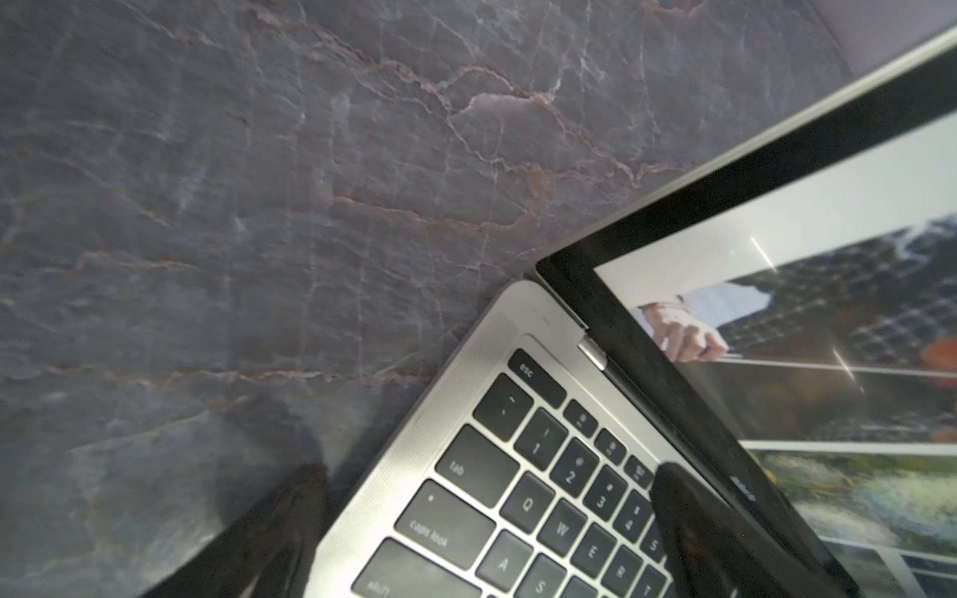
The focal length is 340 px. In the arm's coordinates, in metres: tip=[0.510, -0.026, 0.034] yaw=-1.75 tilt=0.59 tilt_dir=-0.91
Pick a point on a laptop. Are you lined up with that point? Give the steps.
Laptop: at (510, 472)
Where the gripper would land: (467, 464)
Error right in the image ≈ 0.014 m
Error up in the image ≈ -0.005 m
Image right, in the arm's axes = (cos(yaw), sin(yaw)) = (cos(-1.75), sin(-1.75)) = (-0.178, -0.984)
Image up, in the arm's axes = (-sin(yaw), cos(yaw)) = (0.984, -0.178)
Move = error right · image right + error up · image up = 0.014 · (-0.178, -0.984) + (-0.005) · (0.984, -0.178) = (-0.007, -0.013) m
Target = tip + move = (0.510, -0.026) + (-0.007, -0.013) = (0.503, -0.039) m
Length of the move = √((-0.007)² + (-0.013)²) = 0.015 m
Lined up (within 0.02 m)? 0.015 < 0.02, so yes
